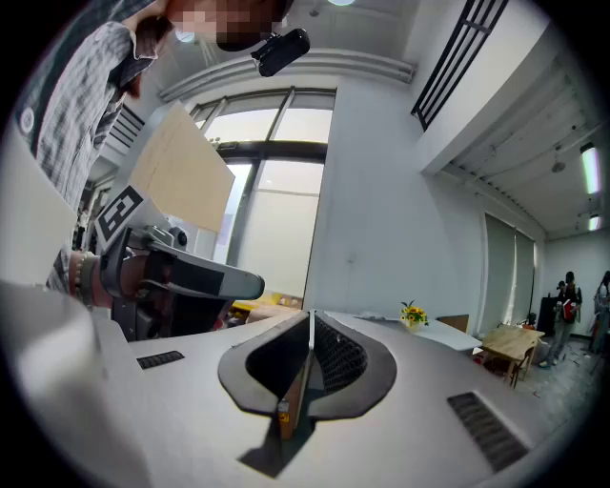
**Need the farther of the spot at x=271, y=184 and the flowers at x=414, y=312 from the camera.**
The spot at x=271, y=184 is further.

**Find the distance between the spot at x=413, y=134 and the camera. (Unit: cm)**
About 148.6 centimetres from the camera.

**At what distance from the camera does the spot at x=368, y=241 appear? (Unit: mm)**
Looks like 1313 millimetres.

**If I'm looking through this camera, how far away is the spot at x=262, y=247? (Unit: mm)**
The depth is 1677 millimetres.

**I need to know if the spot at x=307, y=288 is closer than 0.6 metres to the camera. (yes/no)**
No

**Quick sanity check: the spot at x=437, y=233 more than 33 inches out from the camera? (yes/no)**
Yes

